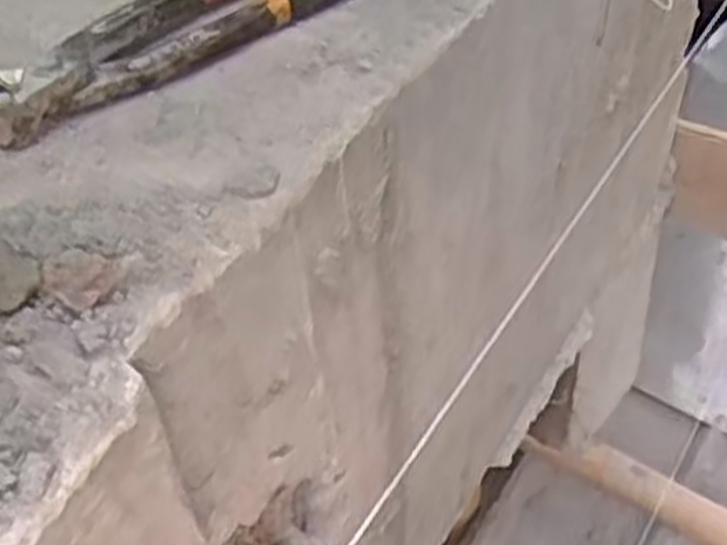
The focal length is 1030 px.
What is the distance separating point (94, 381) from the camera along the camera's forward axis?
0.879 feet

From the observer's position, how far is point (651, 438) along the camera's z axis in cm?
170.9

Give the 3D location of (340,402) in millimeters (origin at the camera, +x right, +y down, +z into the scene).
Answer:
(-9, 52, 412)

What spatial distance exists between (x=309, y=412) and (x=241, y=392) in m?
0.06

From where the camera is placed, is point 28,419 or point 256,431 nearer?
point 28,419

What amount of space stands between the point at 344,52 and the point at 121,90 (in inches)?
3.07

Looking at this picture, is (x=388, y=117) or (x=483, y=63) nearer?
(x=388, y=117)

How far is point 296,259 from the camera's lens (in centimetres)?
33.2

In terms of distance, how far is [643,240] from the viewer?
82.5 centimetres

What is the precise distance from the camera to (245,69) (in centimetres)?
35.8

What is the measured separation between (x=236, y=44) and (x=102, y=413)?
0.513 feet

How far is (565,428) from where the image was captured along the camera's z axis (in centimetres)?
89.1

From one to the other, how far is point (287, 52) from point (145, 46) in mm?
50

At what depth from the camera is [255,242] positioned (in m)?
0.31

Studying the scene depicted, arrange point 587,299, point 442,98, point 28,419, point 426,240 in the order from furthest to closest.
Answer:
1. point 587,299
2. point 426,240
3. point 442,98
4. point 28,419

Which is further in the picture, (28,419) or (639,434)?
(639,434)

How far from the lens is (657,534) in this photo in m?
1.65

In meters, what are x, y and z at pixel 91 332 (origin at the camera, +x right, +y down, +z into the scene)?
(-0.072, 0.016, 0.274)

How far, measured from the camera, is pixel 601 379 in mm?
869

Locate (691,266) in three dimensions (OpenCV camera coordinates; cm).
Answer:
(52.6, -1.0, 163.7)

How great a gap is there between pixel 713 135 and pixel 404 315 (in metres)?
0.47

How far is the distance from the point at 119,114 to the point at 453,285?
0.19 metres

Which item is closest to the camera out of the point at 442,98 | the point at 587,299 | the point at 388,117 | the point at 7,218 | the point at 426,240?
the point at 7,218
